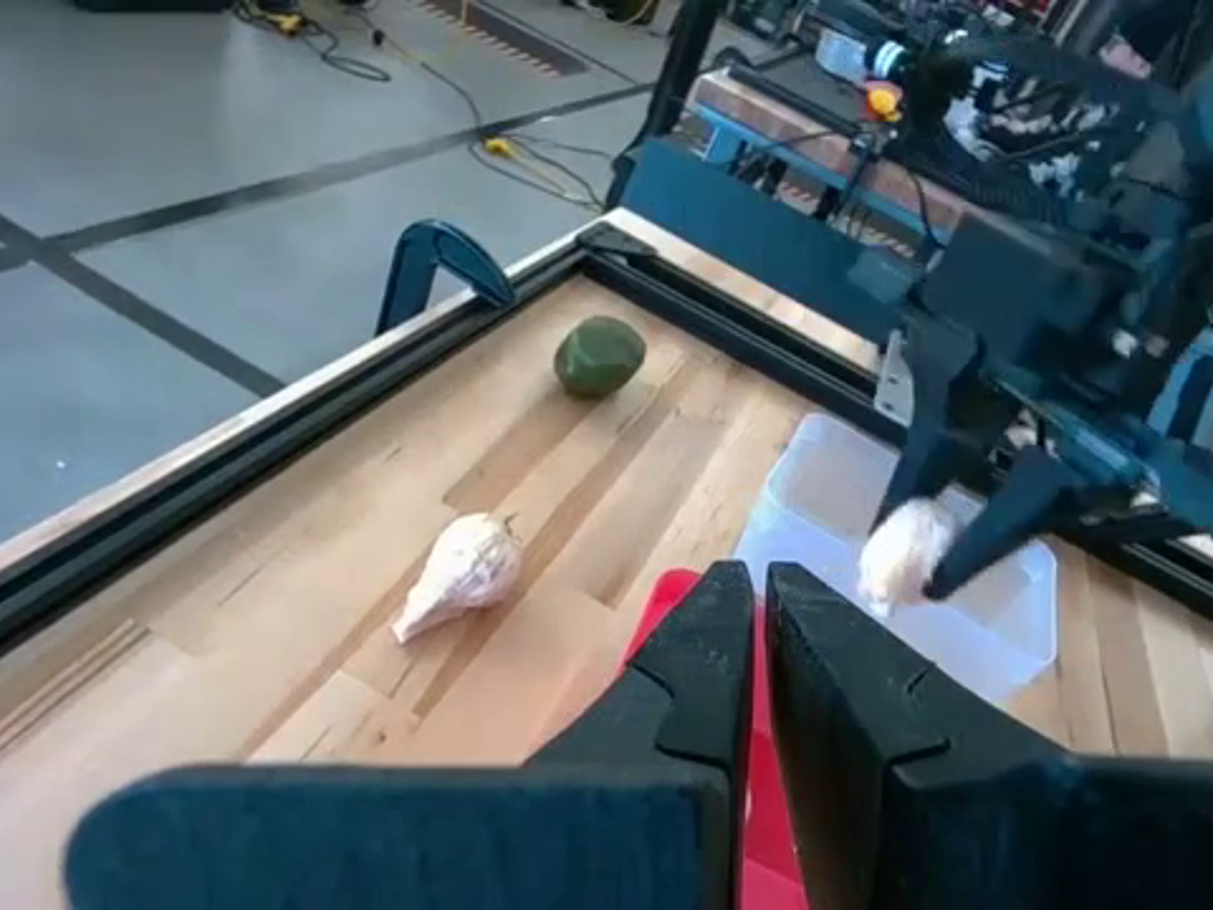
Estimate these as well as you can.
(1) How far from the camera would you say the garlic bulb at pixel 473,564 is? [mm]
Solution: Close to 380 mm.
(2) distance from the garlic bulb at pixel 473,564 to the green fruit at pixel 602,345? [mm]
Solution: It's about 228 mm.
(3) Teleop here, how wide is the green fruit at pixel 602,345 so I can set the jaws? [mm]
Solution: Best guess: 63 mm.
